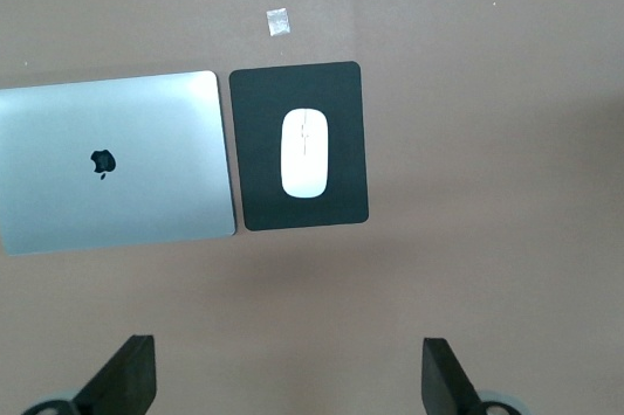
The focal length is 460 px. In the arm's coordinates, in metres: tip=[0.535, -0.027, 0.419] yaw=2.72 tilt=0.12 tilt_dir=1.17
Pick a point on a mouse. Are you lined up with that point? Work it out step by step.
Mouse: pixel (303, 152)
Where the gripper would land: (309, 158)
Offset right in the picture ~ -0.007 m
Offset up in the picture ~ 0.009 m
Picture right, in the arm's axes = (cos(yaw), sin(yaw)) = (cos(2.72), sin(2.72)) = (-0.912, 0.409)
Picture up, in the arm's axes = (-sin(yaw), cos(yaw)) = (-0.409, -0.912)
Move = offset right * picture right + offset up * picture up = -0.007 * (-0.912, 0.409) + 0.009 * (-0.409, -0.912) = (0.003, -0.011) m
Target = tip + move = (0.535, -0.027) + (0.003, -0.011) = (0.538, -0.038) m
Distance to move = sqrt(0.003**2 + (-0.011)**2) = 0.011 m
Lined up (within 0.02 m)? 0.011 < 0.02, so yes
